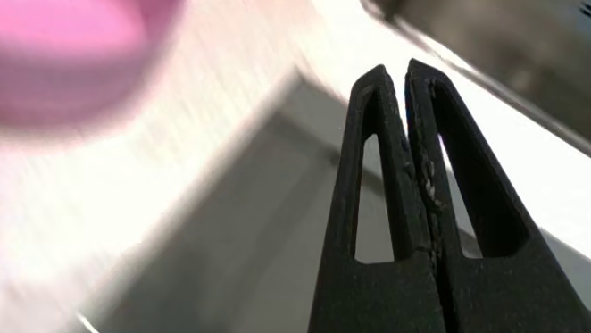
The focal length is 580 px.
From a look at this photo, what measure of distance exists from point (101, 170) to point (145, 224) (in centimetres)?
3.1

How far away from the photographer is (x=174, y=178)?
0.276m

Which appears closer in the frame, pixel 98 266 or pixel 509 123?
pixel 98 266

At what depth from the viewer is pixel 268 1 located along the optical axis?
382 mm

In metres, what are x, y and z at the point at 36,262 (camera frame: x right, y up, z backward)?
(-0.095, -0.035, -0.232)

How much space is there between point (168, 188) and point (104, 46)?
0.086 meters

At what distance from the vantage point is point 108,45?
30.2cm

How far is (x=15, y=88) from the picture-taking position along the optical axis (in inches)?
10.00

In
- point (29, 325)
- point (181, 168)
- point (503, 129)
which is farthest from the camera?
point (503, 129)

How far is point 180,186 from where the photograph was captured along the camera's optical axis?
0.902ft

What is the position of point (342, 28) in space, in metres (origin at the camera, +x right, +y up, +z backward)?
(0.032, 0.096, -0.397)

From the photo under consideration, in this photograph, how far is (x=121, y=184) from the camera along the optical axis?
0.264 meters

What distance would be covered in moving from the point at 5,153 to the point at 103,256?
0.199ft

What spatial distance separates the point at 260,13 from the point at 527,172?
21.6cm

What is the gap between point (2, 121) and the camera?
264 mm

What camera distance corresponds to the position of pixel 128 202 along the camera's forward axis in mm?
260

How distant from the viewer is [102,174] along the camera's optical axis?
10.36 inches

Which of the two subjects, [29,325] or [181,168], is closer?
[29,325]

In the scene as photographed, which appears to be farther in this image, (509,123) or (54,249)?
(509,123)

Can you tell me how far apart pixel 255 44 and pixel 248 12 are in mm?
30

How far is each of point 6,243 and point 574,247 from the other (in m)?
0.316

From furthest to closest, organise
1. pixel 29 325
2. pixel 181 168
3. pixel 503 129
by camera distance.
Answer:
pixel 503 129 > pixel 181 168 > pixel 29 325

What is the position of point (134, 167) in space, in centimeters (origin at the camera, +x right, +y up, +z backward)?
(-7.1, 0.0, -27.1)
